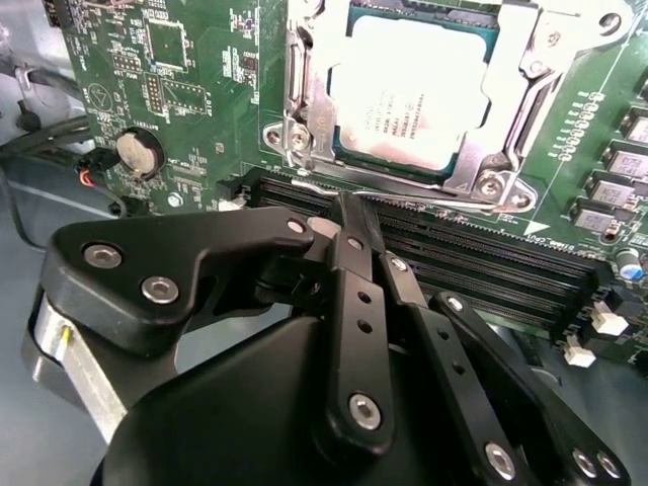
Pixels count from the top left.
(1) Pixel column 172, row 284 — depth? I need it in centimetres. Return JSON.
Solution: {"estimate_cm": 7.6}
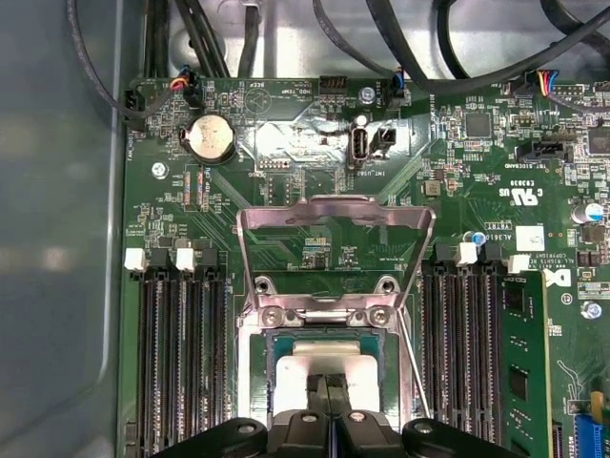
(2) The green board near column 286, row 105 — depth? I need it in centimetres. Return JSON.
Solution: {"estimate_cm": 17.5}
